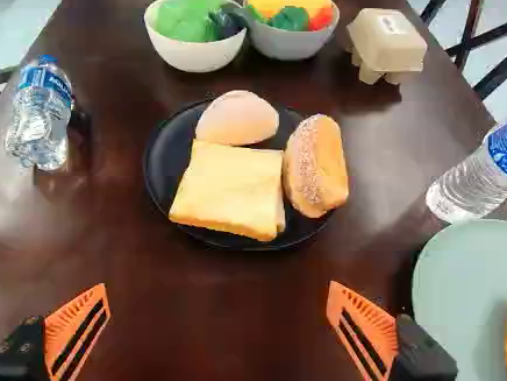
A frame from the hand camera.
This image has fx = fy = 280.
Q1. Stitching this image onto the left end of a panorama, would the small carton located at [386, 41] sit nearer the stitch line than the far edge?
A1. Yes.

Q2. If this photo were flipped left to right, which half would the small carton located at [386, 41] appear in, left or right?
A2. Left.

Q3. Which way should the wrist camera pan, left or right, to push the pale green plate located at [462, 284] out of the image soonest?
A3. Left.

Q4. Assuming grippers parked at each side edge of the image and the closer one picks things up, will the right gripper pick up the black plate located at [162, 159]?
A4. No.

